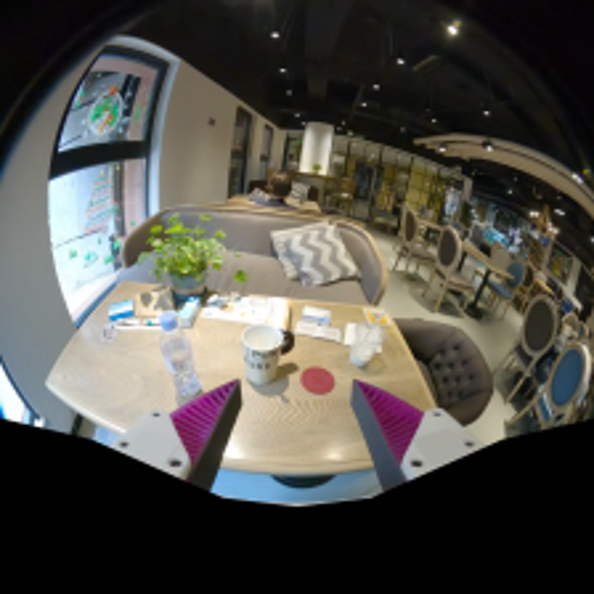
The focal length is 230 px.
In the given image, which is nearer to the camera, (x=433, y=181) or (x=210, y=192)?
(x=210, y=192)

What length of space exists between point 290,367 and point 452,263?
2259mm

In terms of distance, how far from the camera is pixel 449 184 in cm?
503.0

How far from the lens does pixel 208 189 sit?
2719 millimetres

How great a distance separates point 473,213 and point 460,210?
44.5 centimetres

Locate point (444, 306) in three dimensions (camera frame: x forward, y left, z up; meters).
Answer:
(2.505, -1.837, -0.133)

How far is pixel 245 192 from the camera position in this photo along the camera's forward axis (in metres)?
4.483

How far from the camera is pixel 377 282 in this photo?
4.436ft

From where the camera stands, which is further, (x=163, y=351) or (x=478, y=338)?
(x=478, y=338)

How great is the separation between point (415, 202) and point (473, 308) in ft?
13.770

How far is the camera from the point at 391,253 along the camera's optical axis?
408.8cm

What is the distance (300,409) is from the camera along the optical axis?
0.488m

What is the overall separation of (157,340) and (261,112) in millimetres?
4730

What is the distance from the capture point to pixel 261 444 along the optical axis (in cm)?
40.0

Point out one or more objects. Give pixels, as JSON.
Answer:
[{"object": "clear plastic bottle", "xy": [181, 364]}]

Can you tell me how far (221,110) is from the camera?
2.231 meters

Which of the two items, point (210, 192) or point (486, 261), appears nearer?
point (486, 261)

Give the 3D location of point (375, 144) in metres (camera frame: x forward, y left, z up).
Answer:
(4.977, -2.056, 4.052)
